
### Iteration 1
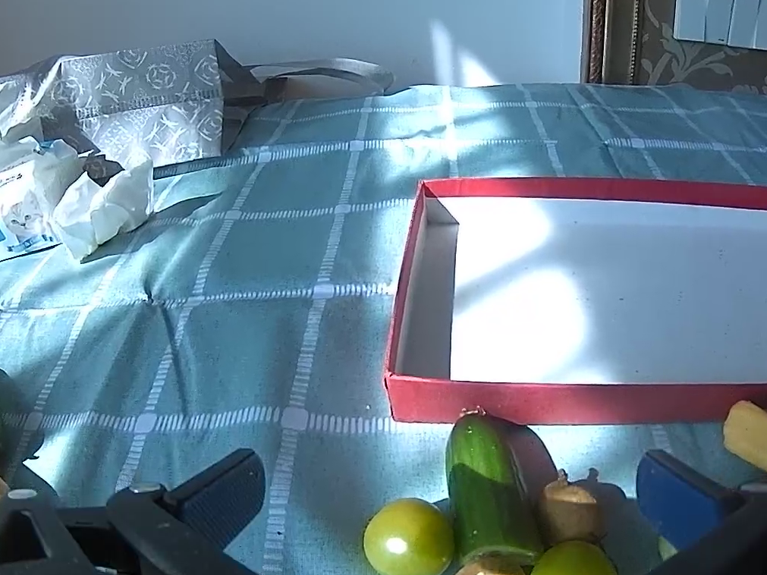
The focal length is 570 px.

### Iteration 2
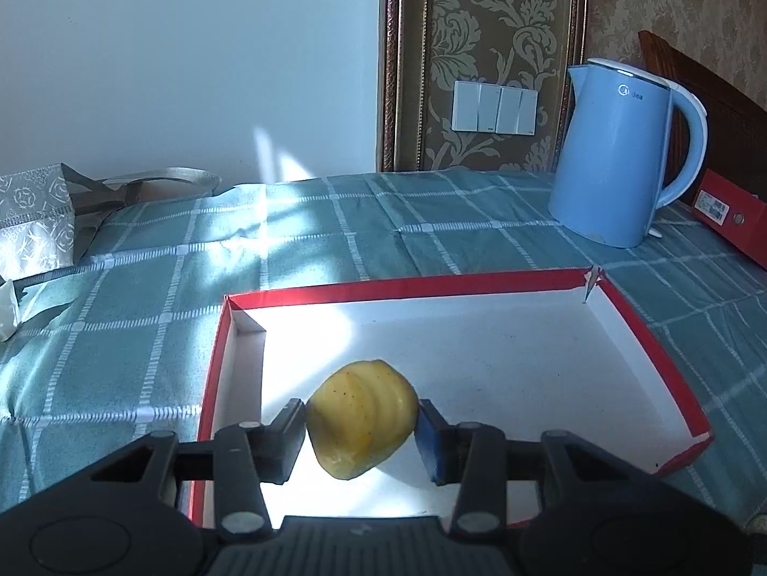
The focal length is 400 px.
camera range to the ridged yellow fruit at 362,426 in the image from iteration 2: 13.3 cm
